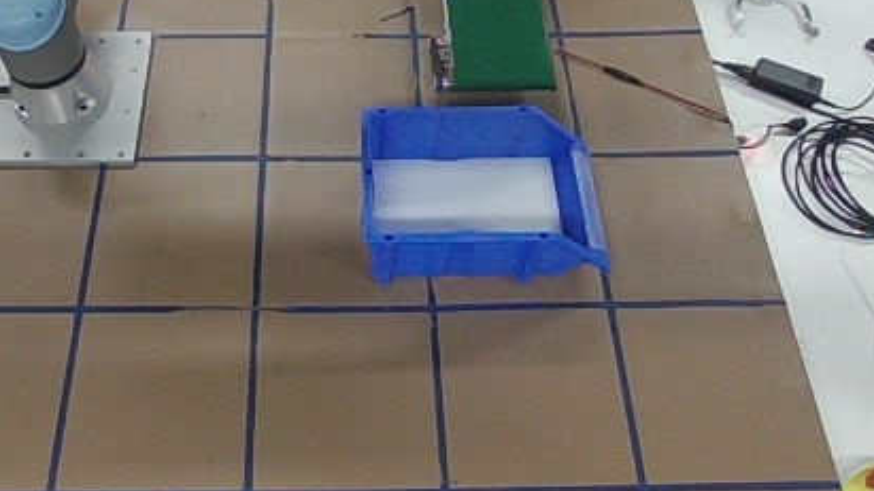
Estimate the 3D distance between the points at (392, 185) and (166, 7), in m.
0.52
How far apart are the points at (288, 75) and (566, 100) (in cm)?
44.1
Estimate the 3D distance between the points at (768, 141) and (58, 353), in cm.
113.2
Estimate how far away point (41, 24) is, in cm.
103.1
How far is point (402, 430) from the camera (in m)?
0.98
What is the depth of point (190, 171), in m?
1.18
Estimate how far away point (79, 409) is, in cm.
100.0
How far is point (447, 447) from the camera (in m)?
0.97
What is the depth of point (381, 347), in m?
1.04
